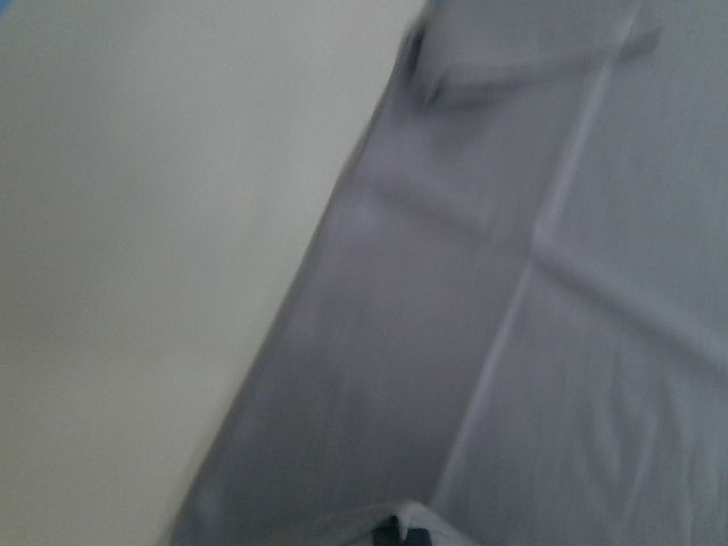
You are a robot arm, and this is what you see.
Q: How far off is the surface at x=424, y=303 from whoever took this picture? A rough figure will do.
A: 27 cm
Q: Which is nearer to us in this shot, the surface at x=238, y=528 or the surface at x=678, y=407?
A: the surface at x=238, y=528
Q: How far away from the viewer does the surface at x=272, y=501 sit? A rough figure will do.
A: 24 cm
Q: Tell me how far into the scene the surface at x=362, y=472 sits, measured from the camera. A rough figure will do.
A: 25 cm
